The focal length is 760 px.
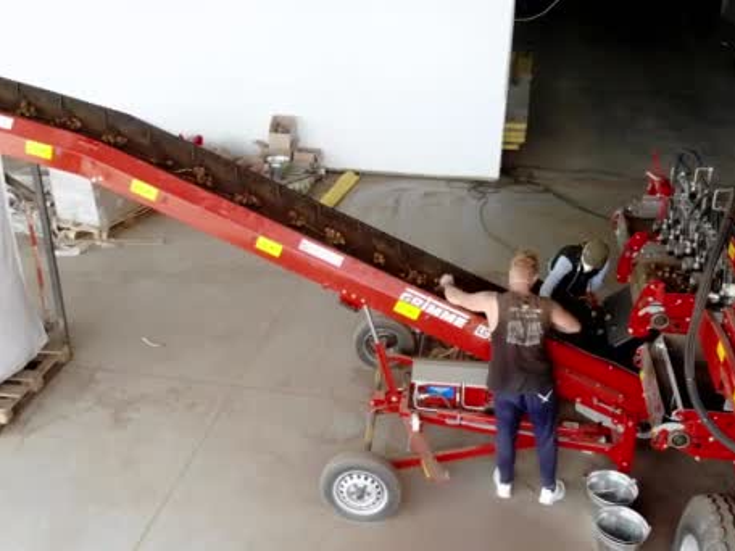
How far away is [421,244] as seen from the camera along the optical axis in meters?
7.12

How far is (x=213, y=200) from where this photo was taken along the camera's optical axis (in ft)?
12.3

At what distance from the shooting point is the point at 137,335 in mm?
5525

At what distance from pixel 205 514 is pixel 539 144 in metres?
7.16

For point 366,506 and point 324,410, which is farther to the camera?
point 324,410

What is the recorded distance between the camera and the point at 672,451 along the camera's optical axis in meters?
4.54

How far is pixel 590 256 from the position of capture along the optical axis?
4.38 m

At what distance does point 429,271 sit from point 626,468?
4.94 ft

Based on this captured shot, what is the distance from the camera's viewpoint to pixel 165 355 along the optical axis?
532cm

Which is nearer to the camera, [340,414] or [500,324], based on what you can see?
[500,324]

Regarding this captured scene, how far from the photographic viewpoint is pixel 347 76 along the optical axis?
327 inches

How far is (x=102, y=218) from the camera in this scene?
6807 millimetres

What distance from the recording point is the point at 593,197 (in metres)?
8.21

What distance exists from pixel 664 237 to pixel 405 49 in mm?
4177

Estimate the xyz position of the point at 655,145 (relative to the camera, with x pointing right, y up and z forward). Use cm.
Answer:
(367, 166, 975)

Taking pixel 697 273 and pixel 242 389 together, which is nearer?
pixel 697 273

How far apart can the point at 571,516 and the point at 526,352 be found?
1.00 meters

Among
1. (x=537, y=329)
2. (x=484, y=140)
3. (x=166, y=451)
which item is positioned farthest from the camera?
(x=484, y=140)

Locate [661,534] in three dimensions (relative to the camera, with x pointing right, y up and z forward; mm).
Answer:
(1519, -1336, 3944)

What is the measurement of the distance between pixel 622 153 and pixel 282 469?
22.5ft

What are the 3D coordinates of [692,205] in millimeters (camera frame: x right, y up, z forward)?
(1945, 420, 4576)

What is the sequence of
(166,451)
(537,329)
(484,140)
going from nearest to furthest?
(537,329), (166,451), (484,140)

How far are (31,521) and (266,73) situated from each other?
5.71 metres
